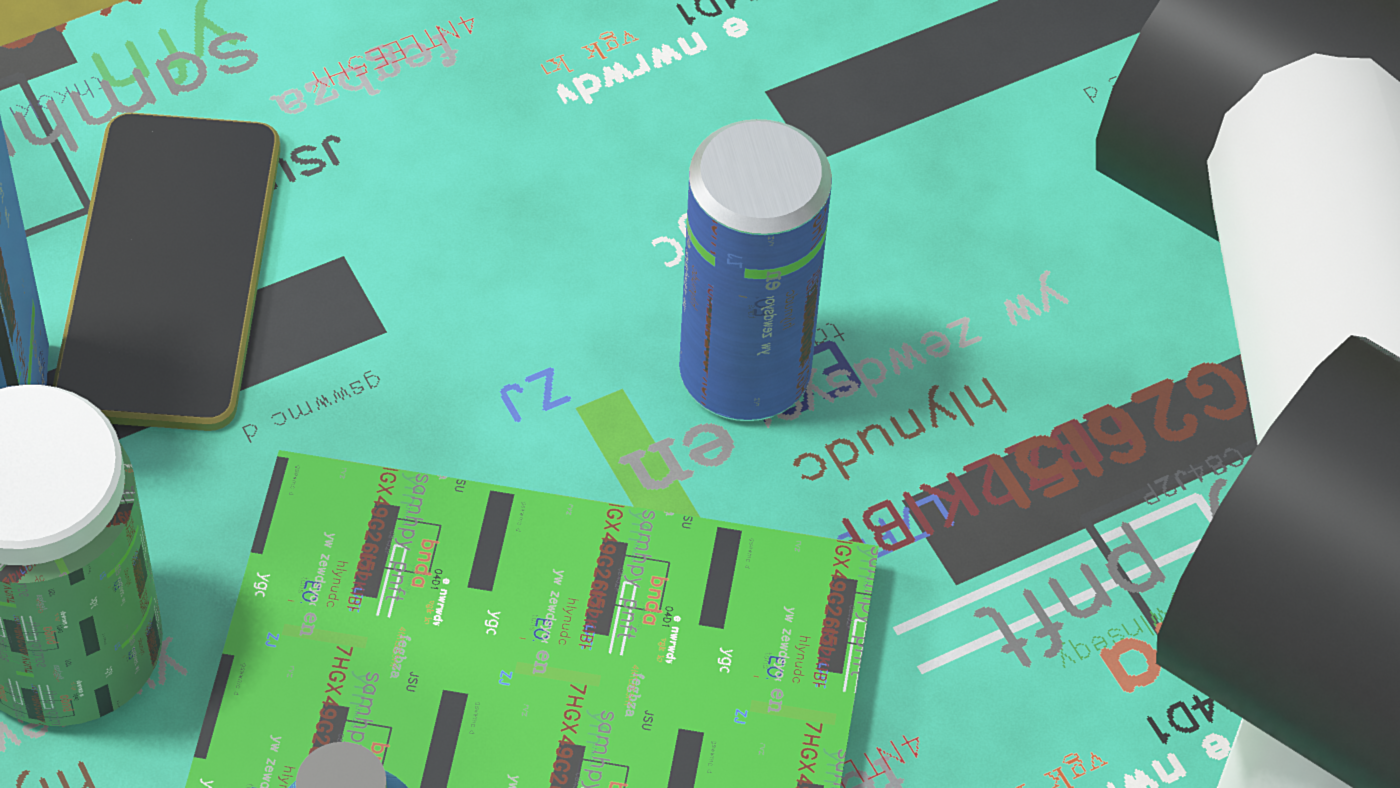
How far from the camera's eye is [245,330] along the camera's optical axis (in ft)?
4.616

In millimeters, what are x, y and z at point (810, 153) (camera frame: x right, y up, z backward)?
(41, 89, -1306)

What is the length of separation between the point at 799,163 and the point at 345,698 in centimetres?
26.0

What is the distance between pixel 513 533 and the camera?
1.347 metres

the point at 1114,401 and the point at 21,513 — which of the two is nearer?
the point at 21,513

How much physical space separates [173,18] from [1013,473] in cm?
41.4

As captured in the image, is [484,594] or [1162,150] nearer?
[1162,150]

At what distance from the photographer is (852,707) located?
4.300 feet

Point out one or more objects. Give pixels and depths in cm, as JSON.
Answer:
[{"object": "phone", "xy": [169, 270], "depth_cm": 142.1}]

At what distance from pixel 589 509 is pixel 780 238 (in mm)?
138

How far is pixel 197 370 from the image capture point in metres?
1.394

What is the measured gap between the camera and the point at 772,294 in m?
1.324

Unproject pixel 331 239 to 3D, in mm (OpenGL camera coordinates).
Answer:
(-151, 63, -1442)

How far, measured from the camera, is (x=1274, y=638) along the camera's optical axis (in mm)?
878

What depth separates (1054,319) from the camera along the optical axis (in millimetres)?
1432

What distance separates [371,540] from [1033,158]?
33.5 centimetres

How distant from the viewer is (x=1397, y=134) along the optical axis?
107.9cm

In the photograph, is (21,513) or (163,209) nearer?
(21,513)
